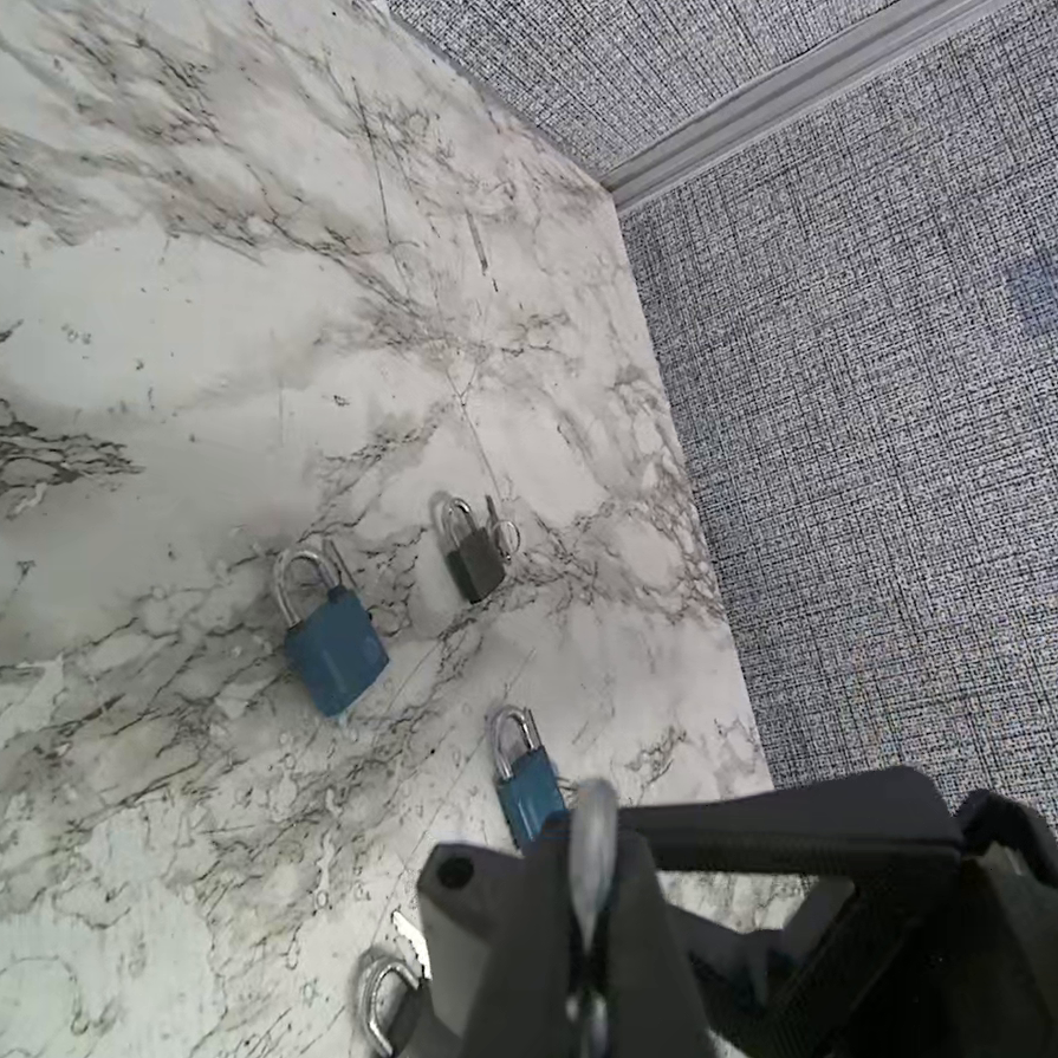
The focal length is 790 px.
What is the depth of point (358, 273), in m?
0.43
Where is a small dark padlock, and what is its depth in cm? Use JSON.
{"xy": [486, 542], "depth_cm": 43.4}
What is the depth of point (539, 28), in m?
0.66
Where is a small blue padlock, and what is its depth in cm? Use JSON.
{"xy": [336, 650], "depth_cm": 31.5}
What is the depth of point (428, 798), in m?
0.35
